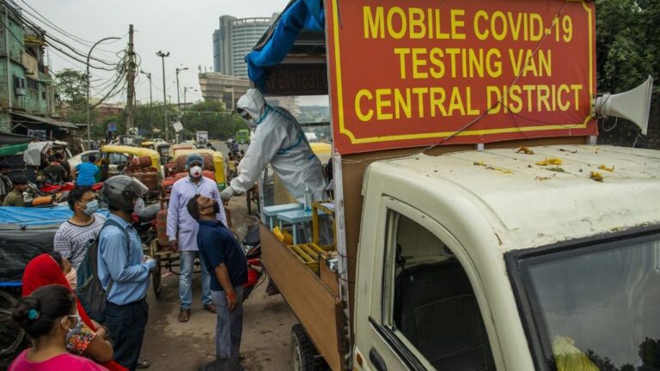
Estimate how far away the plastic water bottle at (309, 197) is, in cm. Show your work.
Edges: (308, 185), (308, 211)
Physical span ≈ 26.3 cm
Apparent span = 211 − 185 = 26 px
Focal length ≈ 460 px
Distance = focal length × physical span ÷ apparent span = 460 × 26.3 ÷ 26 = 465.3 cm
